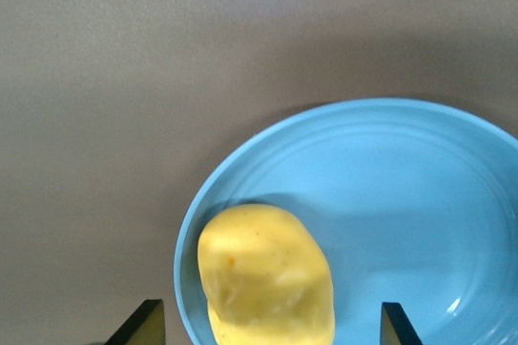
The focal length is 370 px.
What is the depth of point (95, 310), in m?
0.224
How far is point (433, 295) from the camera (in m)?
0.205
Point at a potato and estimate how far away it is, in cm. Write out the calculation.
Pixel: (263, 266)
Edge pixels: (208, 303), (330, 277)
Span in the image = √((330 - 208)² + (303 - 277)²) = 125 px
Actual span ≈ 5.6 cm
Depth = focal length · actual span / span in the image = 370 · 5.6 / 125 = 16.6 cm
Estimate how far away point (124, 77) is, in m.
0.176
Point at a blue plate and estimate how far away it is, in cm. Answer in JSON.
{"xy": [434, 214], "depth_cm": 18.9}
